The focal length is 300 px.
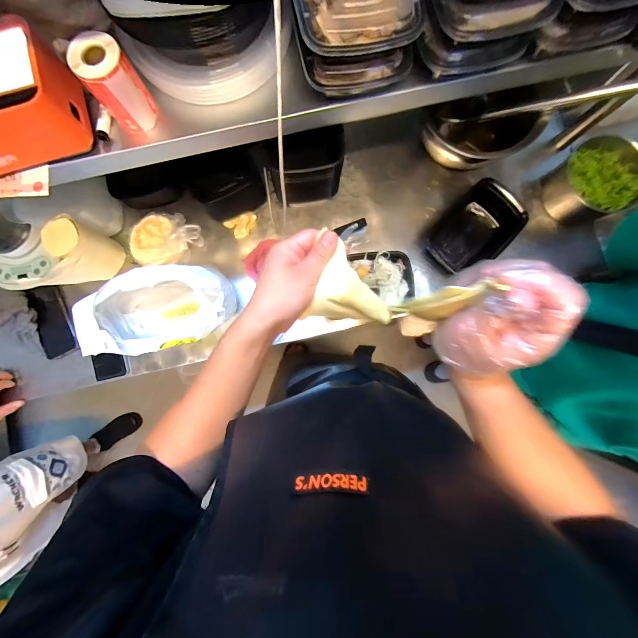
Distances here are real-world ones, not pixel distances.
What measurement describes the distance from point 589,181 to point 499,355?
728 mm

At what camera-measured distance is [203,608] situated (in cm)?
16.6

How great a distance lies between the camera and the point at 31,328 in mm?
700

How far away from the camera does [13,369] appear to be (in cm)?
70.8

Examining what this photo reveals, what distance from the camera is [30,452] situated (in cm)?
104.5

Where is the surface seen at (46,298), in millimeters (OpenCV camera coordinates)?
(-652, -48, 725)

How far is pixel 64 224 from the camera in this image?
589 millimetres

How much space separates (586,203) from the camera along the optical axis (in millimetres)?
660

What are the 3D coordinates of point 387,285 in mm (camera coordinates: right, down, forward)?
(146, -72, 651)

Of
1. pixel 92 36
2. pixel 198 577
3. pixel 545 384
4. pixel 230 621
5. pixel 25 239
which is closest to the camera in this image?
pixel 230 621

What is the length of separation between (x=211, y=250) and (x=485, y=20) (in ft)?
2.036

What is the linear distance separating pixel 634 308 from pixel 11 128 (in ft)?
2.699

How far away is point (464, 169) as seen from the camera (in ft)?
2.334

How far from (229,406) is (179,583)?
18.1cm

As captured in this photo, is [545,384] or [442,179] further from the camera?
[442,179]

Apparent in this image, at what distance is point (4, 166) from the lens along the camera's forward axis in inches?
15.62

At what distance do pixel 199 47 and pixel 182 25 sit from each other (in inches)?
1.24

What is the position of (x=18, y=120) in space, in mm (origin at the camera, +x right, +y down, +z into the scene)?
(-362, -240, 365)

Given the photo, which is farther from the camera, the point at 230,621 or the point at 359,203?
the point at 359,203

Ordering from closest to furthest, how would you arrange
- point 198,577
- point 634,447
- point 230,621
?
point 230,621 < point 198,577 < point 634,447

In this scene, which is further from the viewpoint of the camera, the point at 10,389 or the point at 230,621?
the point at 10,389

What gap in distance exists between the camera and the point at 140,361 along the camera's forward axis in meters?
0.705

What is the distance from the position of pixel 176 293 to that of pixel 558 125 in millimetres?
1036
